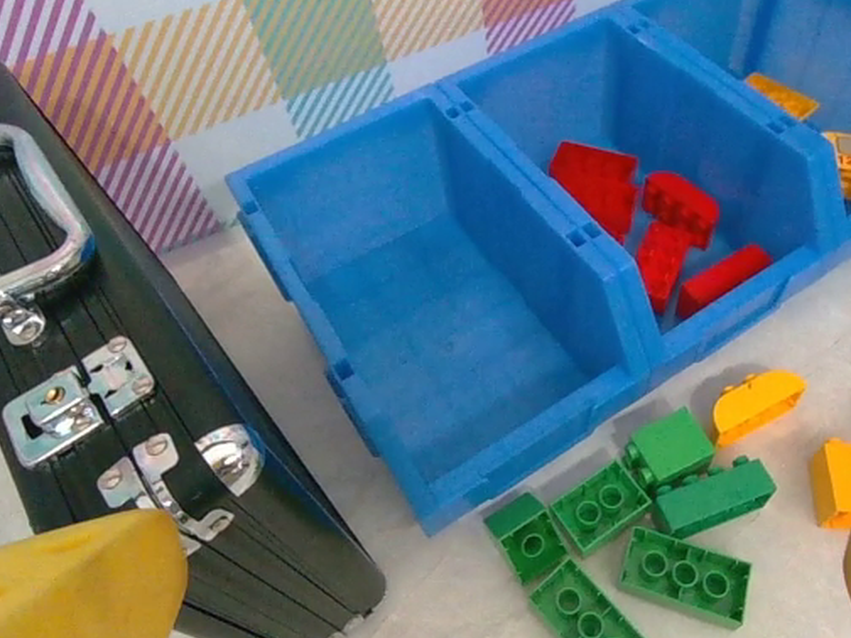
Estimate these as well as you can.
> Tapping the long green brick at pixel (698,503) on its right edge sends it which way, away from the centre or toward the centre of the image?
Toward the centre.
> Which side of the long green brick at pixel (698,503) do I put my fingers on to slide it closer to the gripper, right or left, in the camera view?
Right.
